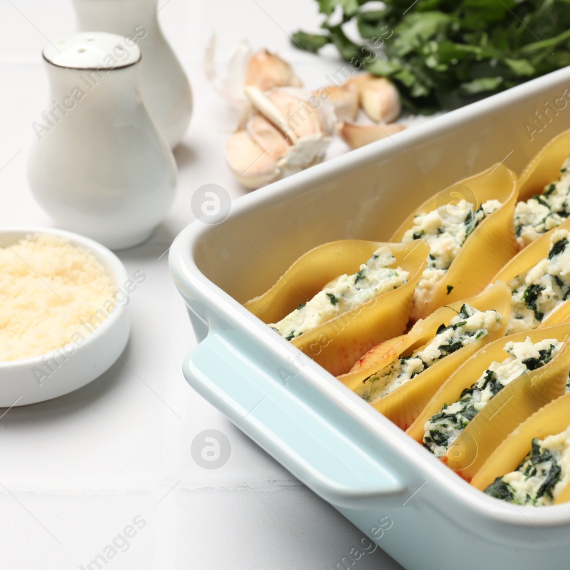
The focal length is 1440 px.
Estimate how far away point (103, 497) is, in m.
0.507
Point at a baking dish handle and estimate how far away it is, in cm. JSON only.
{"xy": [288, 426], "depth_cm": 44.3}
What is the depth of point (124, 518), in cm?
49.9
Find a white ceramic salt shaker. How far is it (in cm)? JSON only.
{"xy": [99, 144], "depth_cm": 59.3}
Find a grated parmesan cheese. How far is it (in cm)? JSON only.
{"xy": [8, 302], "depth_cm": 55.3}
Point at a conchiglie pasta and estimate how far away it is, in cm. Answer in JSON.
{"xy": [350, 301], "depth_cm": 50.7}
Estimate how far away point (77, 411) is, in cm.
53.9
